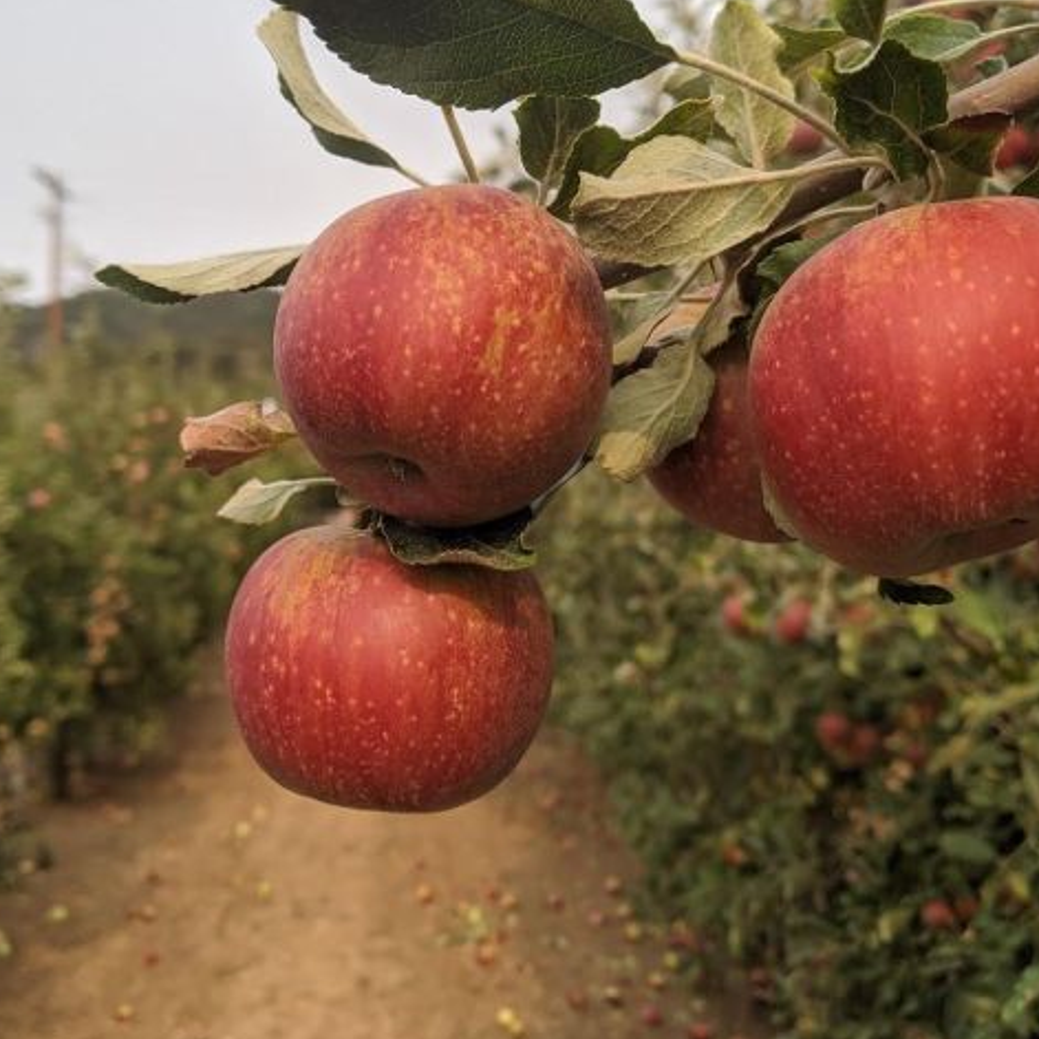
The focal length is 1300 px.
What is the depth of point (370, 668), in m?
0.30
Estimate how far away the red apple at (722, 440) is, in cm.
29.0
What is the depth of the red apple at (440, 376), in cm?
25.6
